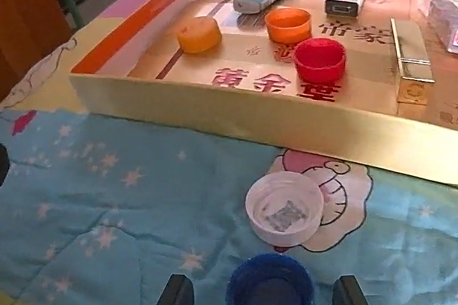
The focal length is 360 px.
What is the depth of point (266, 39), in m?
0.227
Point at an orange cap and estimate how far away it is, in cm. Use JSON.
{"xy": [287, 25], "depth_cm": 22.1}
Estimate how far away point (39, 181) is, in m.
0.180
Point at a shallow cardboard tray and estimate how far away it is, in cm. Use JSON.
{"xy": [366, 133], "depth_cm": 14.3}
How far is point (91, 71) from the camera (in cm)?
20.2
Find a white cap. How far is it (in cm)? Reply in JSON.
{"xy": [285, 211], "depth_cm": 14.3}
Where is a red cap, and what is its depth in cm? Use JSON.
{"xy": [320, 58], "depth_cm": 20.1}
